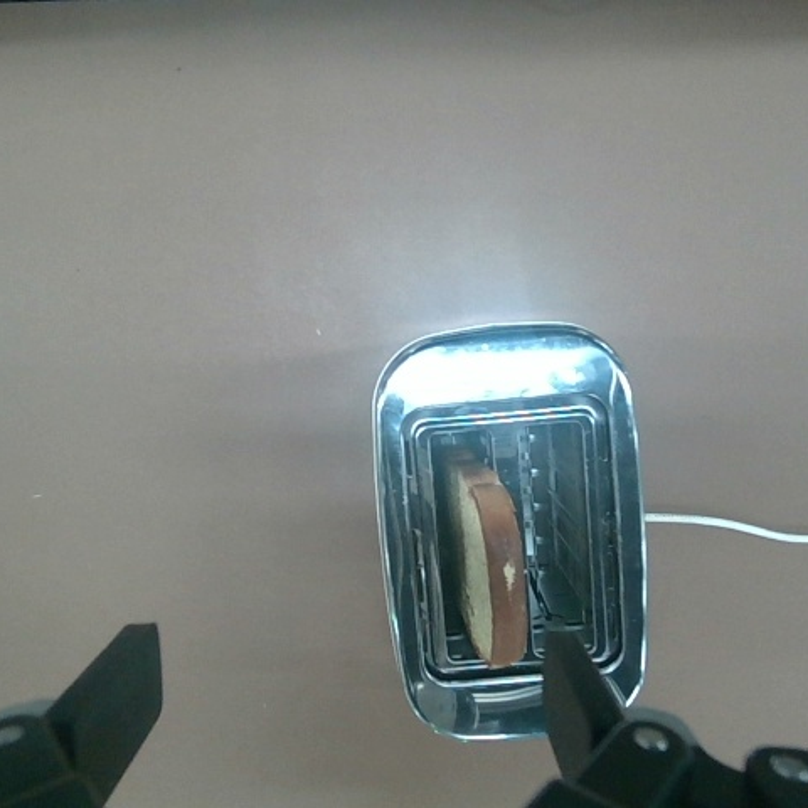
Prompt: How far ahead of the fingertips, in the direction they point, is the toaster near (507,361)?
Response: 0.213 m

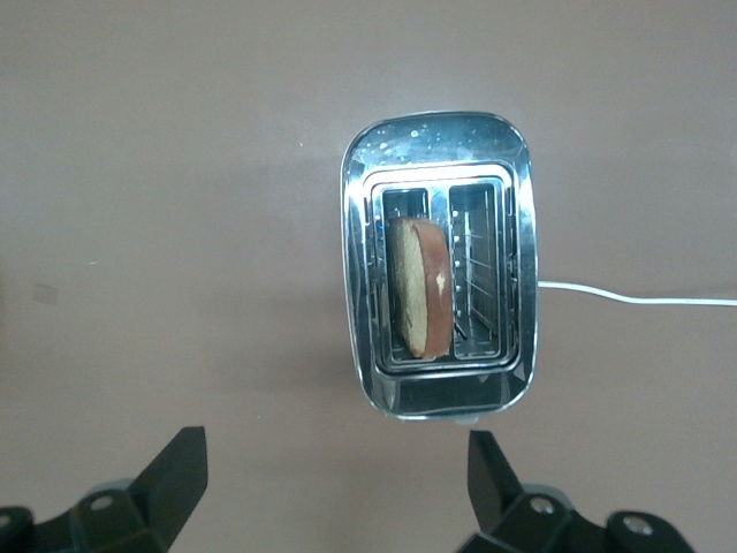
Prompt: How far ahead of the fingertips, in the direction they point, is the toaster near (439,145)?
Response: 0.194 m

